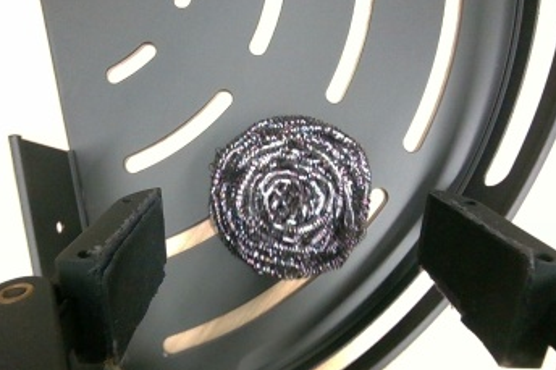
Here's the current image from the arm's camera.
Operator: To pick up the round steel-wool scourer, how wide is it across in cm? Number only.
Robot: 5.4
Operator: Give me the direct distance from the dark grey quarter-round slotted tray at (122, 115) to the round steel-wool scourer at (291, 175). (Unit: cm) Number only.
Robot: 8.9
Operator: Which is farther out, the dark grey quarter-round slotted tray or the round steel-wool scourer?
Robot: dark grey quarter-round slotted tray
